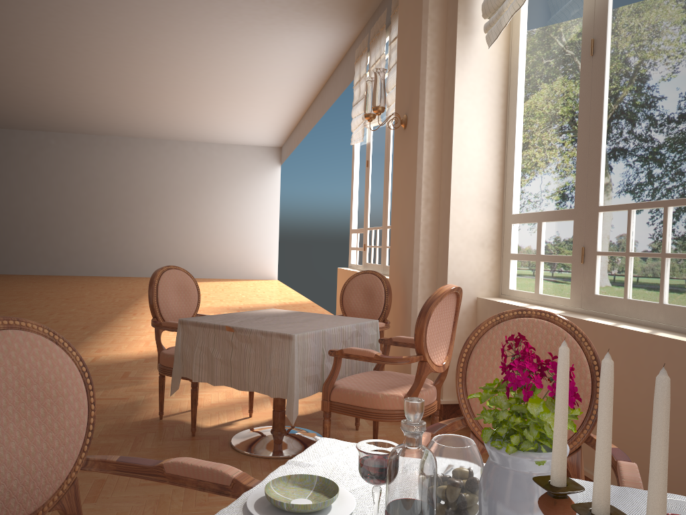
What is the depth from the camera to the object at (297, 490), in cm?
93.3
